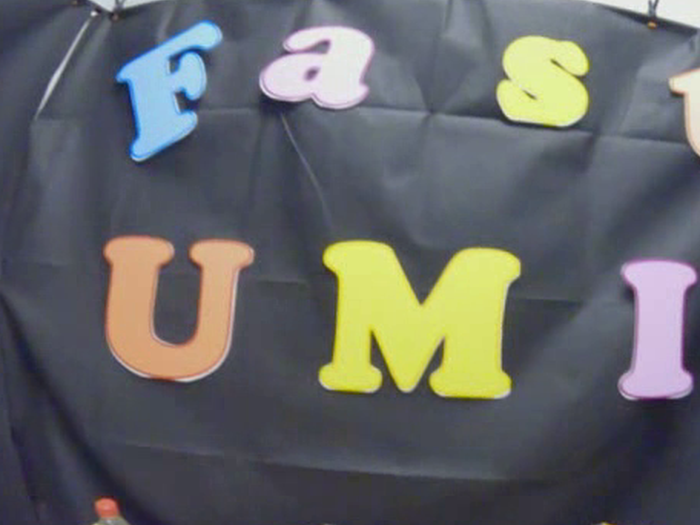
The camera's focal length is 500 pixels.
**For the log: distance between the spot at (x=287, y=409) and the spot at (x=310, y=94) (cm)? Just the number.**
69.1

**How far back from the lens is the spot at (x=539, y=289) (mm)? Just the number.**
834

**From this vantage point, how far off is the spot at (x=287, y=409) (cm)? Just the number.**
84.2

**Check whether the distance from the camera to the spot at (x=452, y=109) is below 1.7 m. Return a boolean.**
True

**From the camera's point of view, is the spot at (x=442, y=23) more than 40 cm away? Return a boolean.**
True

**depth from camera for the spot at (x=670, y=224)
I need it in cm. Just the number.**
82.7

